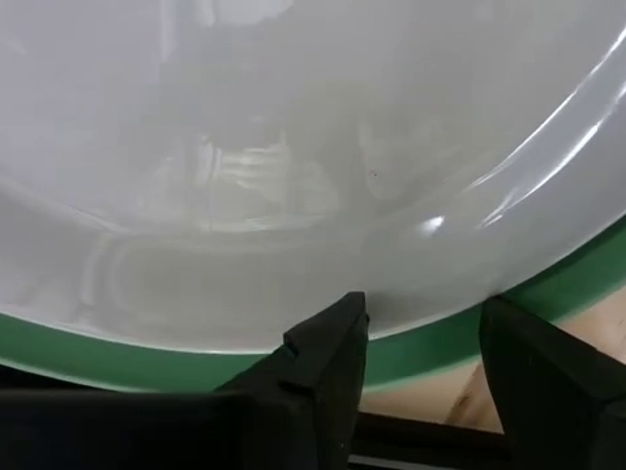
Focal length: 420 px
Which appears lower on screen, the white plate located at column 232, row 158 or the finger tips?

The finger tips are lower in the photo.

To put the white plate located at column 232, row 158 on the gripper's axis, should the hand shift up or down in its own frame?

You'd move up.

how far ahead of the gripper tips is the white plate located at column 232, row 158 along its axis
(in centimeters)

That'd be 1.9 centimeters.

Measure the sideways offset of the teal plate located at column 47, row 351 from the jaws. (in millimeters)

It's 107 millimeters left.

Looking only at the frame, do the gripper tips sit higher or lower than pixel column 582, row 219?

The gripper tips are lower in the frame.

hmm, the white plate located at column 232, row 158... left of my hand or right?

Going by the photo, left.

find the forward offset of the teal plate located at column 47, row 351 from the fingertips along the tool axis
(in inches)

It's 0.3 inches.

